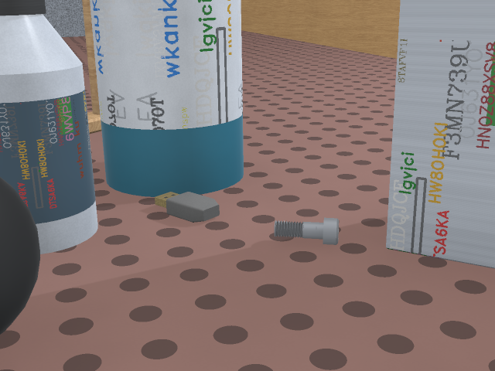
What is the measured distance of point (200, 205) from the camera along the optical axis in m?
0.317

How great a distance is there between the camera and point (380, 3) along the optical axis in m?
3.103

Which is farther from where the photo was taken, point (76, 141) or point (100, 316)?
point (76, 141)

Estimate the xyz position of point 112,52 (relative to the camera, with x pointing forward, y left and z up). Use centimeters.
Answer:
(34.0, 7.4, 7.4)

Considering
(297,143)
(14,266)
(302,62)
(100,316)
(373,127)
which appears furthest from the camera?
(302,62)

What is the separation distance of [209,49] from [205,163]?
0.213 feet

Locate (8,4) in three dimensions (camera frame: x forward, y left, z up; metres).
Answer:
(0.261, 0.101, 0.077)

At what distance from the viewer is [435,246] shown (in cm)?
27.0

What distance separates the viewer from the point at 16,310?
196mm

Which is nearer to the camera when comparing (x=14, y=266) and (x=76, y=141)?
(x=14, y=266)

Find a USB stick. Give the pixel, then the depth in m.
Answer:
(189,205), 0.316 m

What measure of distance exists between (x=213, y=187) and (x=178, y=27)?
0.308 feet

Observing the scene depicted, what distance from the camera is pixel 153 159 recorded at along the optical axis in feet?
1.147

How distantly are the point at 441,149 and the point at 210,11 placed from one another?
0.150 metres

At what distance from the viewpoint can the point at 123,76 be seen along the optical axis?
1.115 ft

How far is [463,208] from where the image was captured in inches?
10.21

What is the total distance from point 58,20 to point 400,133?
4115mm

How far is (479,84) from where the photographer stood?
0.243 meters
